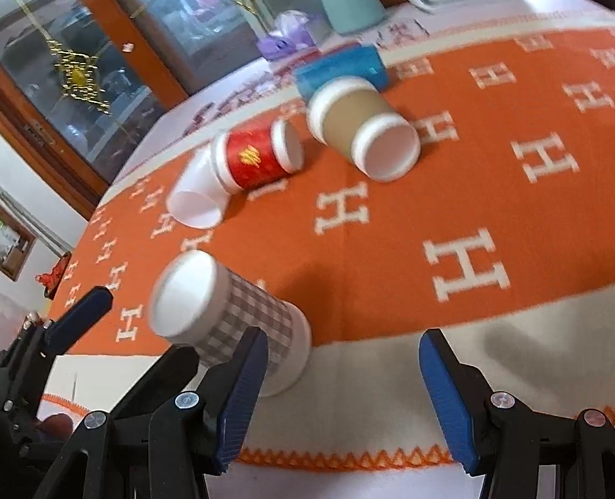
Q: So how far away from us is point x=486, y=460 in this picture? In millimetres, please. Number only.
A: 56
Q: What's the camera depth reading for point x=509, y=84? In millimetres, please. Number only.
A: 266
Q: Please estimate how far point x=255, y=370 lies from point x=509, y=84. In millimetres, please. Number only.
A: 350
